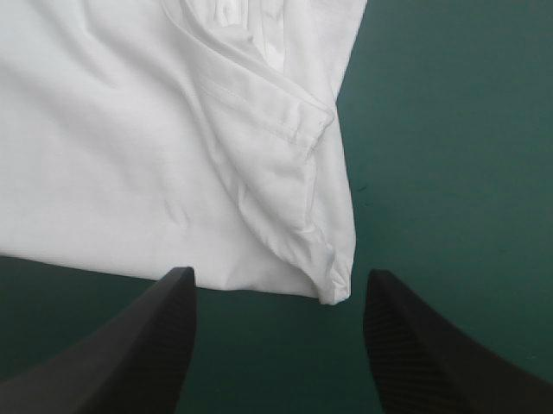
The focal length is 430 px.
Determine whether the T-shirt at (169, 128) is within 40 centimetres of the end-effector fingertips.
Yes

